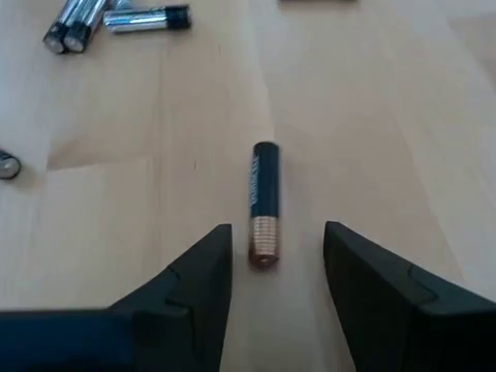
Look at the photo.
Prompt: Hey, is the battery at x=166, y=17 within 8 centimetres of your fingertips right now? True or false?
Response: false

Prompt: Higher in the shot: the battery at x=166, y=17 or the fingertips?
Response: the battery at x=166, y=17

